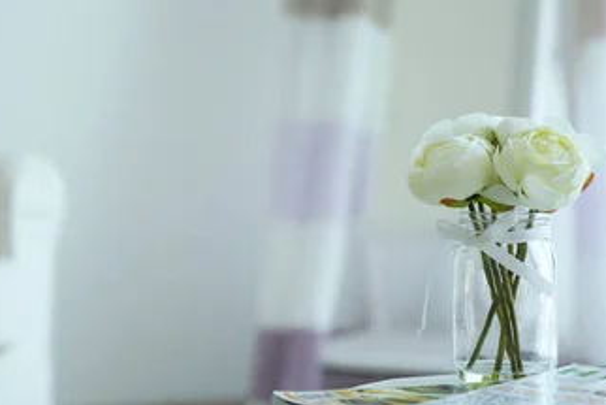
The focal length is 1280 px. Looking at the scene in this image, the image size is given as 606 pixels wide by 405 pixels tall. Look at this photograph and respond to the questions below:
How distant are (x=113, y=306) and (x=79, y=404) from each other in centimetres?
24

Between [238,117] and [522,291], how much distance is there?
1992 millimetres

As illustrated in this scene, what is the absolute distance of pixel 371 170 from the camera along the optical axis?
2.69m

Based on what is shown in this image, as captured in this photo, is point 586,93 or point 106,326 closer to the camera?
point 586,93

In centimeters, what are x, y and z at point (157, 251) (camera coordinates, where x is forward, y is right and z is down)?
(310, -35, 12)

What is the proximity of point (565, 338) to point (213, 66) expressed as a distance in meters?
1.13

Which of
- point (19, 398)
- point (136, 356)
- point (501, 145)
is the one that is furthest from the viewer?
point (136, 356)

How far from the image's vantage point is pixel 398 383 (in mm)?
1322

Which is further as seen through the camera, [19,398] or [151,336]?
[151,336]

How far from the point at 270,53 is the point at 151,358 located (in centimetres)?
82

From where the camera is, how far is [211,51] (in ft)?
10.3

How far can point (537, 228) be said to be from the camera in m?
1.23

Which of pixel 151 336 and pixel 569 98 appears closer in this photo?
pixel 569 98

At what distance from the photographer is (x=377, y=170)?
295 centimetres

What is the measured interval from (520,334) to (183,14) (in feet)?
6.51

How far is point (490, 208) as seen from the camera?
50.6 inches

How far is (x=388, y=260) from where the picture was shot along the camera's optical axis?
292 cm

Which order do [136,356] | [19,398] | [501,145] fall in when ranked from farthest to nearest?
[136,356] → [19,398] → [501,145]

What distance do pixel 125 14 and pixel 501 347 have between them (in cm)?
197

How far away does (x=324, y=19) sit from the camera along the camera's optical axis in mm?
2635

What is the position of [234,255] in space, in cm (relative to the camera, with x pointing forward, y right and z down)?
(320, -17, 13)

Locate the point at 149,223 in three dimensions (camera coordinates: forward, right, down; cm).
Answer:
(309, -37, 5)

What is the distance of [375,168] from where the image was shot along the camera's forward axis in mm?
2912
